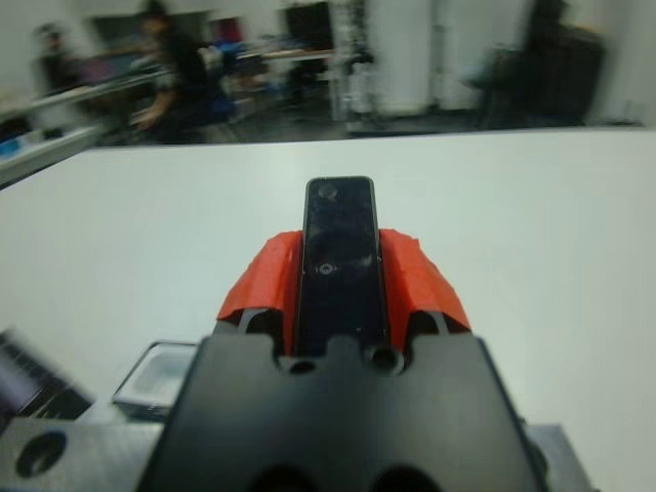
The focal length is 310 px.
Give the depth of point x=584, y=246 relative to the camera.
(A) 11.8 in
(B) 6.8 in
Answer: A
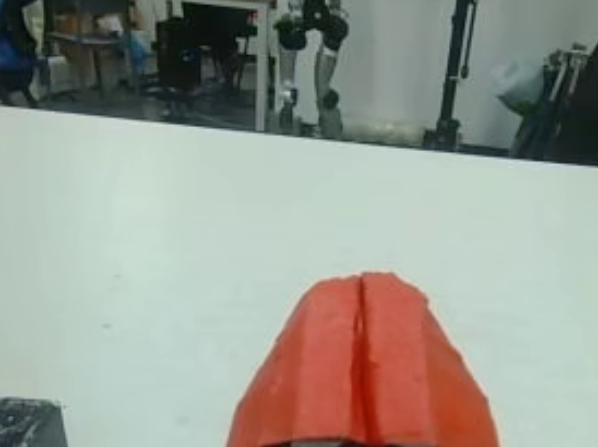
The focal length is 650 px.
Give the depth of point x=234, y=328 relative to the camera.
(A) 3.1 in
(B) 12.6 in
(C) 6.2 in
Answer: B
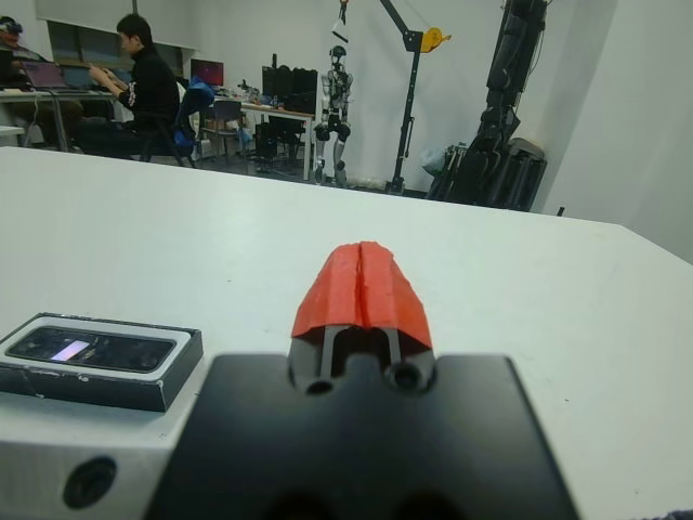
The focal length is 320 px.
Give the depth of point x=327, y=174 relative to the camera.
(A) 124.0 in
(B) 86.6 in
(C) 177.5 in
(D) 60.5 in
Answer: A
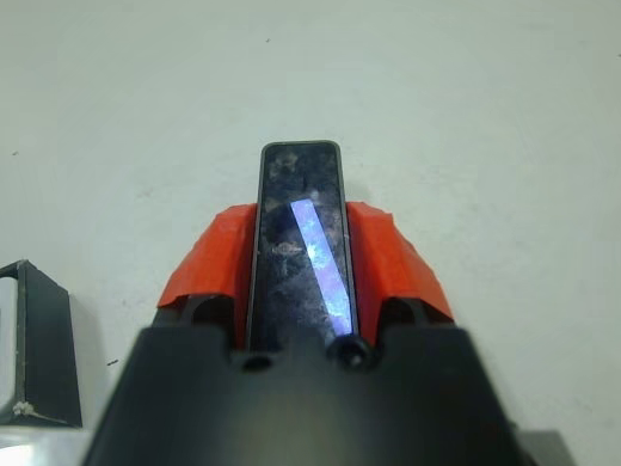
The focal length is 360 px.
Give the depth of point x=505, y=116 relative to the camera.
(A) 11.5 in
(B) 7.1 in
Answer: B
